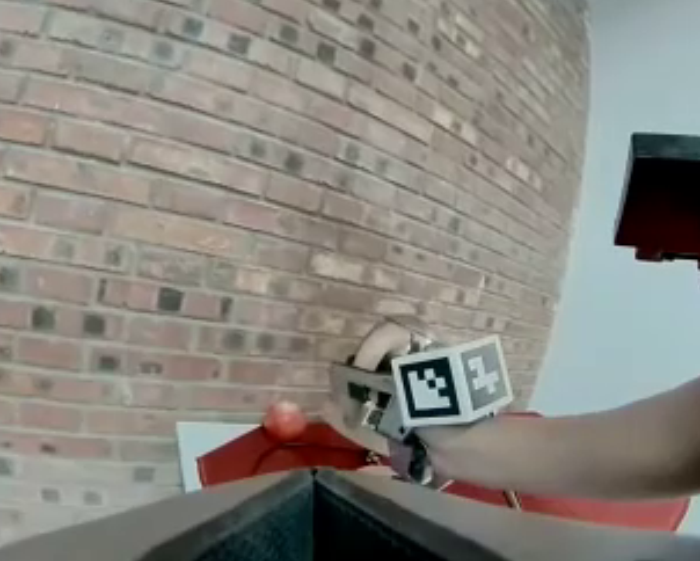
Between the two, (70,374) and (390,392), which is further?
(70,374)

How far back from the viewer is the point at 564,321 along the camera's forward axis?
1.255 m

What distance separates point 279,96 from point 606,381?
1334 mm

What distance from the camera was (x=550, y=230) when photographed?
3.830 ft

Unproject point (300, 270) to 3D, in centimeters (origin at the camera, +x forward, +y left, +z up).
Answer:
(66.9, 9.6, 2.1)

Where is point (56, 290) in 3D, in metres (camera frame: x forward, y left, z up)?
(0.436, 0.457, -0.011)

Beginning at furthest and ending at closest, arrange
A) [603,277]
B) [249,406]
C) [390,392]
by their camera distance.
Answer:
[603,277], [249,406], [390,392]

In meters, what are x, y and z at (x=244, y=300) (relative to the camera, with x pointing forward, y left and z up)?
(0.616, 0.192, -0.035)

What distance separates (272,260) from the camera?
2.082 ft

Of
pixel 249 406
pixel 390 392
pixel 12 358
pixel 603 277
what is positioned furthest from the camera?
pixel 603 277

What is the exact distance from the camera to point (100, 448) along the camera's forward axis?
1.620ft

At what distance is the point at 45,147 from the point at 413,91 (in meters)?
0.739

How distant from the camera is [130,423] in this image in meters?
0.523

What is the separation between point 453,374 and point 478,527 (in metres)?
0.225

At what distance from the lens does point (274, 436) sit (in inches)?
23.69

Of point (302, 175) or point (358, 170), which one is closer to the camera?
point (302, 175)

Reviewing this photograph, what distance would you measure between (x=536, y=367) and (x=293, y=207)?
114.3 centimetres

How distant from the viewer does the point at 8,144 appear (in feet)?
1.189

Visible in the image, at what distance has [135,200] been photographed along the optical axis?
1.596 ft

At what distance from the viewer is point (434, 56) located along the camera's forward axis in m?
0.777

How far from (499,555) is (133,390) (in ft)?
2.087

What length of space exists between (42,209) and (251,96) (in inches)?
15.58
